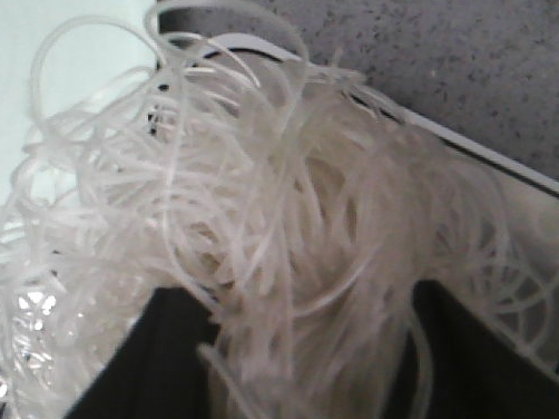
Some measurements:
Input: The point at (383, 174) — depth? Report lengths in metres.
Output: Maybe 0.12 metres.
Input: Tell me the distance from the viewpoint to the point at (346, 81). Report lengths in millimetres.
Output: The depth is 193 millimetres.
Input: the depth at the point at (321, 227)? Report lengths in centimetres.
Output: It's about 11 centimetres away.
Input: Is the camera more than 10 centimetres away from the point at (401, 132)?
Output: yes
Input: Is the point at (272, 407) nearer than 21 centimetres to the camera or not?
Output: yes
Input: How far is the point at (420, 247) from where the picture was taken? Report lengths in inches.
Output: I'd say 5 inches.
